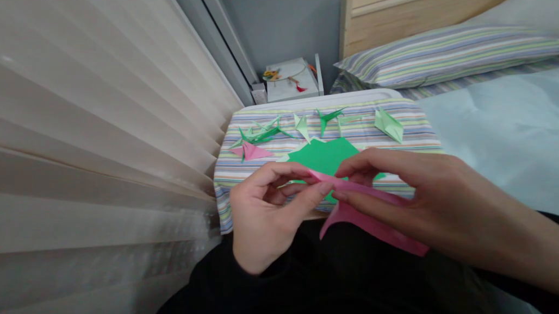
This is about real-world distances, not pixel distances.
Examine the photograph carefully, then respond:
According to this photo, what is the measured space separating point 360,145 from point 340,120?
9.8 centimetres

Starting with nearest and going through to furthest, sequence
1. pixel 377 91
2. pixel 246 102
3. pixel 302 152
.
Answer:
1. pixel 302 152
2. pixel 377 91
3. pixel 246 102

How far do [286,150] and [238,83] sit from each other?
2.081ft

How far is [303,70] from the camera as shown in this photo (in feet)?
2.887

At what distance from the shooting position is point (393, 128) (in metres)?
0.383

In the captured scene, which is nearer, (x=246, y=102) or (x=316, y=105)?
(x=316, y=105)

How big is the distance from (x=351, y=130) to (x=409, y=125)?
11.9 cm

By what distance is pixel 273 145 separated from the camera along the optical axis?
0.438 meters

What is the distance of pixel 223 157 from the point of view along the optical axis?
461 millimetres

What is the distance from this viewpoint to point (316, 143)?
0.420 meters

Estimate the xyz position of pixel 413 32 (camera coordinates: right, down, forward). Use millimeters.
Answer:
(697, -864, 866)

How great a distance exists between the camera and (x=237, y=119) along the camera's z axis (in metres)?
0.533

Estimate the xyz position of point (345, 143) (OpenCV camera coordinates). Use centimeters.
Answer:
(15.2, -4.2, 40.5)

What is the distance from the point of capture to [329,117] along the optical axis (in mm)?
439

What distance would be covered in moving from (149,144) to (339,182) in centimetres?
28.8

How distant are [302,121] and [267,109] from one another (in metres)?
0.173

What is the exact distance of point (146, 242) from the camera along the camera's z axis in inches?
11.47

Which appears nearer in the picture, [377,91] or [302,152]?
[302,152]

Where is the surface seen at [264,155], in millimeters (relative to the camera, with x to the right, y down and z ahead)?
(-38, -7, 426)

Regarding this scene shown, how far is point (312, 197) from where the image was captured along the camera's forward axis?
148mm

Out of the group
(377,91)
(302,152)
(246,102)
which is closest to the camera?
(302,152)

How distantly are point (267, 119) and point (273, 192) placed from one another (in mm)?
372
